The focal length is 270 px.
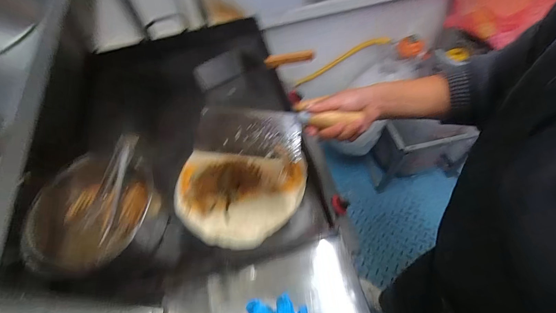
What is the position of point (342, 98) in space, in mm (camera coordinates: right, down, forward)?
(96, -87, 407)

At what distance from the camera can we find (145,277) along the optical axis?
1.504 ft

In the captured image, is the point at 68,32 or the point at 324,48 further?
the point at 324,48

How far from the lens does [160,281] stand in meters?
0.46

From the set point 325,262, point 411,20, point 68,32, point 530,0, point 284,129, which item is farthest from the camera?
point 411,20

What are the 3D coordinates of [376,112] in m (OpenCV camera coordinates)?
(0.149, -0.066, 0.415)

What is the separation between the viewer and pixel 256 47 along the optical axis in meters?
0.91

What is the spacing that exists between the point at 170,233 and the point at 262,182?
19.7cm

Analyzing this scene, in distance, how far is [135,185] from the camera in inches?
19.62

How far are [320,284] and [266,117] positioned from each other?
0.950 feet

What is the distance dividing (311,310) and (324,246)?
10.6 centimetres

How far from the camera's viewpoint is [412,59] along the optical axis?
1088 mm

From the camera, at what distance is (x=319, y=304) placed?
0.44m

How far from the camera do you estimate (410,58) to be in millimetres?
1086

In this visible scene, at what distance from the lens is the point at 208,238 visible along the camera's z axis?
497mm

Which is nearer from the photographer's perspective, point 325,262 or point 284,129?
point 284,129

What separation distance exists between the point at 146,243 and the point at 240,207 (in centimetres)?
17.8

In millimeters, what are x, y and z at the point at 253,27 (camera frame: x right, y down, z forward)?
(-76, -401, 851)

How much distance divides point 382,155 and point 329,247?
0.97 m

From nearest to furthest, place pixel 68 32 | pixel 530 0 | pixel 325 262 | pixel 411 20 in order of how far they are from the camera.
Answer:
pixel 325 262, pixel 68 32, pixel 530 0, pixel 411 20

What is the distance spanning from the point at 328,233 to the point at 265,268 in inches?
5.11

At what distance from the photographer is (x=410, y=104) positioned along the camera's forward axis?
1.366 ft

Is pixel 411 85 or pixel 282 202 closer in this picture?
pixel 411 85
